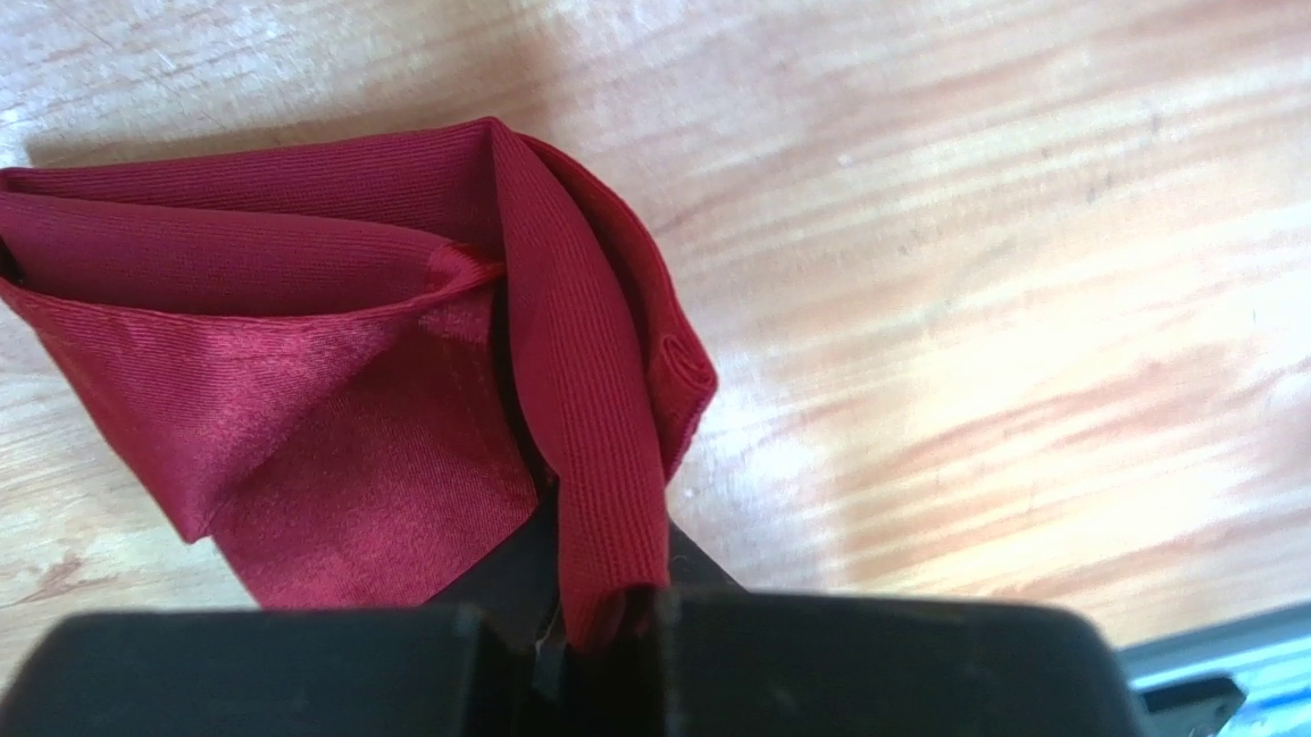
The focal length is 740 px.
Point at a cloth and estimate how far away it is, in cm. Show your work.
Location: (359, 325)
Edges: (18, 314), (704, 406)
Size in pixels = sqrt((704 - 18)**2 + (406 - 314)**2) = 692 px
Real size ~ 10.3 cm
Distance from the camera = focal length * real size / size in pixels = 740 * 10.3 / 692 = 11.0 cm
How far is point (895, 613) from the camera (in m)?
0.03
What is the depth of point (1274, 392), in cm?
19.5
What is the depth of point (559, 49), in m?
0.11
